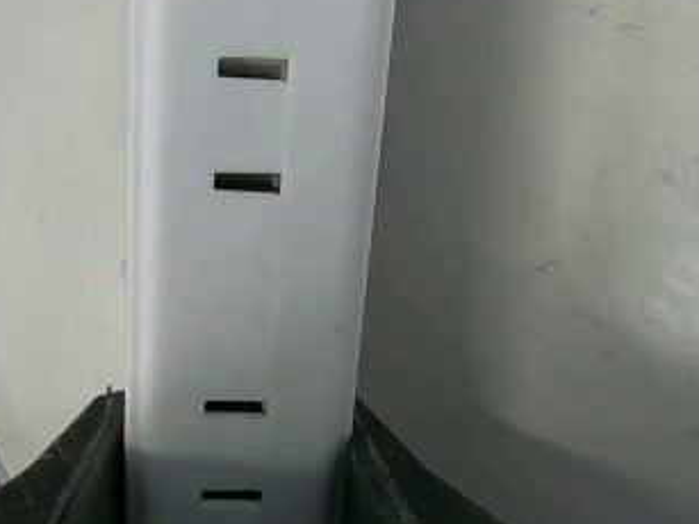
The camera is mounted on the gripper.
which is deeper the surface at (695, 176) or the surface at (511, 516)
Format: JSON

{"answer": "surface at (511, 516)"}

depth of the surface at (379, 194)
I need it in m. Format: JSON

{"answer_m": 0.158}

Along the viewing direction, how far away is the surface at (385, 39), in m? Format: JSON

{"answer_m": 0.107}

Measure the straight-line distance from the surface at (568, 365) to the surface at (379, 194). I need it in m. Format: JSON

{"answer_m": 0.047}

